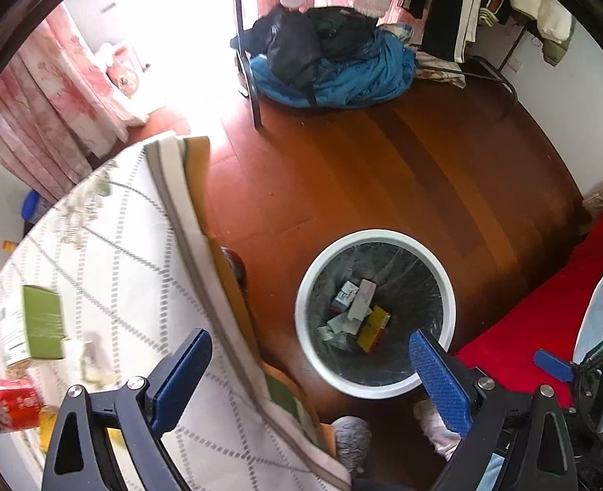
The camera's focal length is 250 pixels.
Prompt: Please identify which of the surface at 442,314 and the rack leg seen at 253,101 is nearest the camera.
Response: surface at 442,314

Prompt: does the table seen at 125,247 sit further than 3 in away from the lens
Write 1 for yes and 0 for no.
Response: 1

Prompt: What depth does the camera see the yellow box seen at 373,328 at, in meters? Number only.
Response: 0.524

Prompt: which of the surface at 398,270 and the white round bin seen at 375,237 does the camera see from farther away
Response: surface at 398,270

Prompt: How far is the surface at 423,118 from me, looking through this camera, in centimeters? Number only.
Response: 82.8

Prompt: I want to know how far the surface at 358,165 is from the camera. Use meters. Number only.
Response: 0.746

